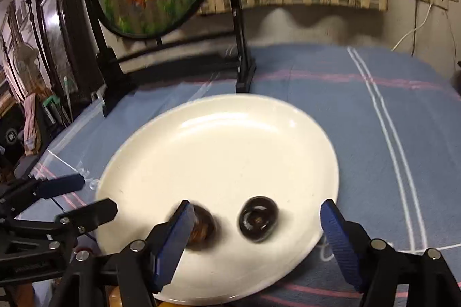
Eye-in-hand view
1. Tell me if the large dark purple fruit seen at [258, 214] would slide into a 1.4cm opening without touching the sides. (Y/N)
N
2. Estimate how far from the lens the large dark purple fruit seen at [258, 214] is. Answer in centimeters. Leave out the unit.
15.2
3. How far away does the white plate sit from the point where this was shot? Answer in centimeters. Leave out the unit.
24.4
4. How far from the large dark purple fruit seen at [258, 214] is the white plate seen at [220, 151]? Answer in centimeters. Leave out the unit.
11.3
